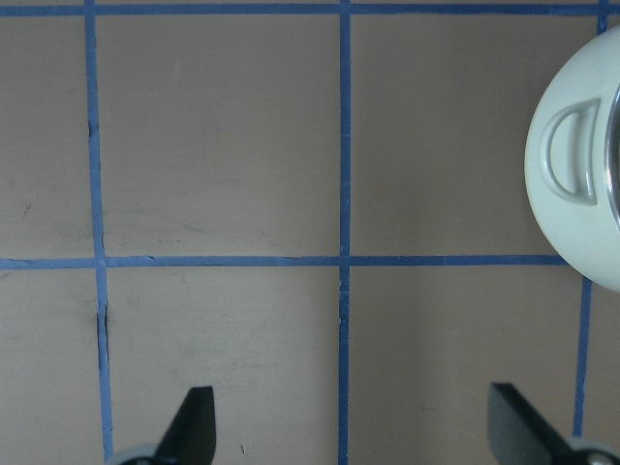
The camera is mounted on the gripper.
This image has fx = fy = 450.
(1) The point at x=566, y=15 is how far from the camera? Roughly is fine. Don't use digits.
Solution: Forty-two centimetres
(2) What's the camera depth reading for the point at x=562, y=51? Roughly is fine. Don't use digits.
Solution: Forty-two centimetres
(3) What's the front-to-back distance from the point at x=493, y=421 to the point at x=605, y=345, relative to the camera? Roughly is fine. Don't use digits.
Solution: Thirty-one centimetres
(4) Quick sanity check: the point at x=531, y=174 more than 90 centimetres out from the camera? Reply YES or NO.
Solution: NO
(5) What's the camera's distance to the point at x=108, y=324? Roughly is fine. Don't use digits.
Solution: Forty-four centimetres
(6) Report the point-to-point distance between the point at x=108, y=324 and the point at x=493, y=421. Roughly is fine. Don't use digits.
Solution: Forty centimetres
